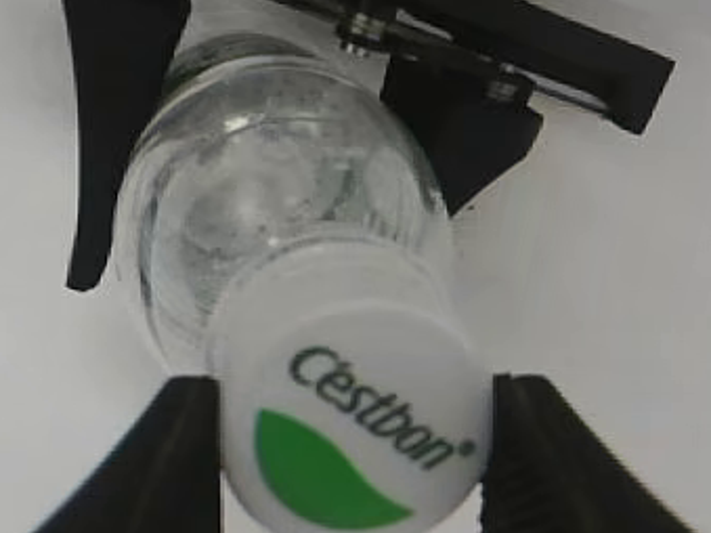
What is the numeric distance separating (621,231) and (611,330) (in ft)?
0.103

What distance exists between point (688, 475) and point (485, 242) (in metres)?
0.109

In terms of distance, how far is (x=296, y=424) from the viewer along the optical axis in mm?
111

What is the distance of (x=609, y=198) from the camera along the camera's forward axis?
30.9 centimetres

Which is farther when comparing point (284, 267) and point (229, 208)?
point (229, 208)

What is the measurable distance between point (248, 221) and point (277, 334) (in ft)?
0.183

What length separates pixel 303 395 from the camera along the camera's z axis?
10.9cm

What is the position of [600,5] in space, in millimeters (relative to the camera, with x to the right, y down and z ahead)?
(71, -75, 295)

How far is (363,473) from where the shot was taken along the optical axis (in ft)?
0.369

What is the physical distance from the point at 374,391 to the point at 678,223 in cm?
23.0

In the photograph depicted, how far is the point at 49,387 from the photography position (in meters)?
0.287

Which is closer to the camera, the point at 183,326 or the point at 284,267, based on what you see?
the point at 284,267

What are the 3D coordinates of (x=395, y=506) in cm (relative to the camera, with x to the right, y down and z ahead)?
(0.4, 2.6, 11.4)

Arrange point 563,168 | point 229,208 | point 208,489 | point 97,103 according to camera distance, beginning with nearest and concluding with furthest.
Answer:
point 208,489, point 229,208, point 97,103, point 563,168

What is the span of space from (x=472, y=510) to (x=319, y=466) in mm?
226

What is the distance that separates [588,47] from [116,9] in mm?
100

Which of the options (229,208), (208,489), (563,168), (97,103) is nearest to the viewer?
(208,489)

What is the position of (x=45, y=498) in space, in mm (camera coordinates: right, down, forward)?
(-88, 65, 295)

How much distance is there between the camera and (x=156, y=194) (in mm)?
178

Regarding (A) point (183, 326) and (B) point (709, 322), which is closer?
(A) point (183, 326)

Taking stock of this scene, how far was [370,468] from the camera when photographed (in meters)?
0.112

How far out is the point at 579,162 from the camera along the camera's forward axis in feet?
0.999

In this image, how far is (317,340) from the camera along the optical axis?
0.108 m
